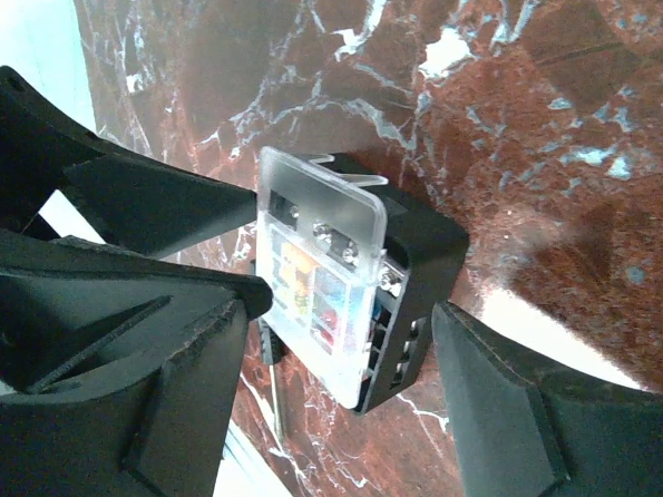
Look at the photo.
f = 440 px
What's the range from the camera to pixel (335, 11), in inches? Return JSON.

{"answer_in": 7.5}

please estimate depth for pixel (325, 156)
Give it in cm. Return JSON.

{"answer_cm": 19.2}

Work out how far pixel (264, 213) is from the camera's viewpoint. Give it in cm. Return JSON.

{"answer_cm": 20.0}

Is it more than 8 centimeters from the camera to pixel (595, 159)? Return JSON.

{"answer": true}

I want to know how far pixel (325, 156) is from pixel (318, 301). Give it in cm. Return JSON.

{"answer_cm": 6.3}

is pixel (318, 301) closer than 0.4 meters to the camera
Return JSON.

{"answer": true}

